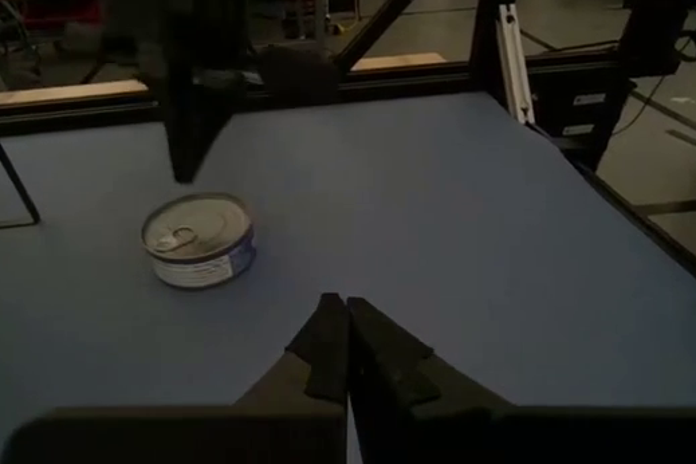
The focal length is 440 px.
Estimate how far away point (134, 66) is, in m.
0.30
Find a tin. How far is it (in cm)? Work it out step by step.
Position in the image: (200, 239)
Opposite edges: (150, 257), (252, 223)
Size in pixels = sqrt((252 - 150)^2 + (257 - 223)^2) = 108 px
True size ≈ 7.7 cm
Depth = focal length * true size / size in pixels = 440 * 7.7 / 108 = 31.4 cm
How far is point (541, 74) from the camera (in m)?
0.59
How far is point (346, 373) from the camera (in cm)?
6.8
